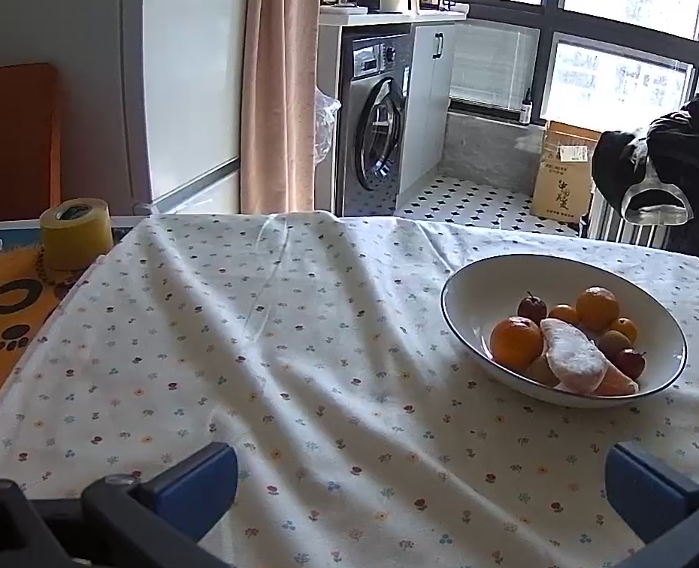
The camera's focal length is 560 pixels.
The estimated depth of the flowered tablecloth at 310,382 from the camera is 394 mm.
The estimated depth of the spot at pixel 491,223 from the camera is 2482 mm.
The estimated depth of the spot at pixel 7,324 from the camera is 451 mm.
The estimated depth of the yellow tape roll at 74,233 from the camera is 524 mm.
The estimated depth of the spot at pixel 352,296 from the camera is 503 mm.
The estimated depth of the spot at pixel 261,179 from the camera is 1380 mm.
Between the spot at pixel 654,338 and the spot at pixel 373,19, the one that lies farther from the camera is the spot at pixel 373,19.
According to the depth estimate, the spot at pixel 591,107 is 2654 mm from the camera.
